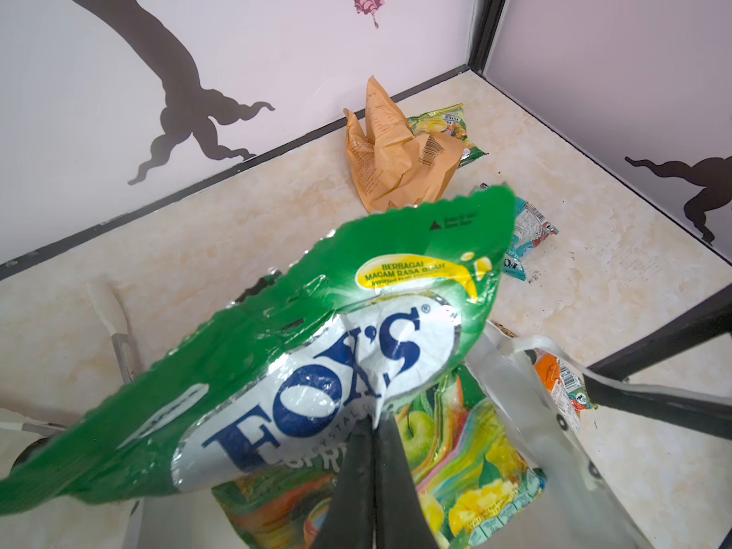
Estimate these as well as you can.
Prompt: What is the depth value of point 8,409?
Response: 36 cm

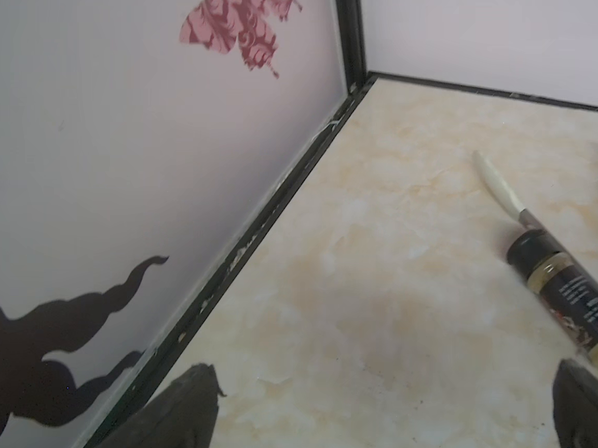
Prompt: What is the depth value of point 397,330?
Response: 29 cm

